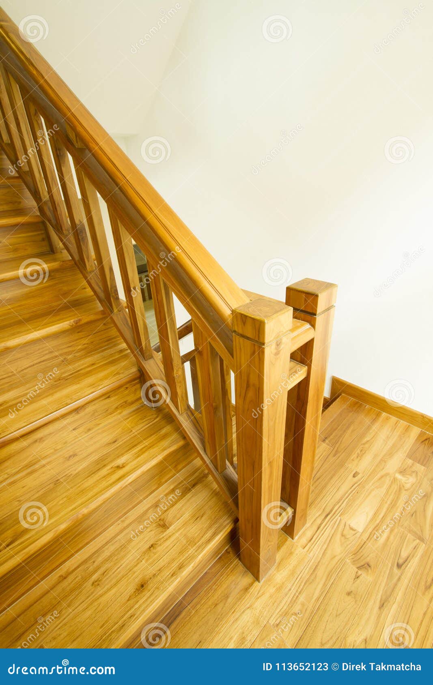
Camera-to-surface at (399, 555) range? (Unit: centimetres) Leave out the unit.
157
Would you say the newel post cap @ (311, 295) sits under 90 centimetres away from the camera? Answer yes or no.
No
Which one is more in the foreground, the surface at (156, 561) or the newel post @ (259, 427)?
newel post @ (259, 427)
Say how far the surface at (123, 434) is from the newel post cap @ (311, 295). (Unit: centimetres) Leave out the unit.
95
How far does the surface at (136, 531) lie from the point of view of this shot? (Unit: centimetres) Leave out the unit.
139
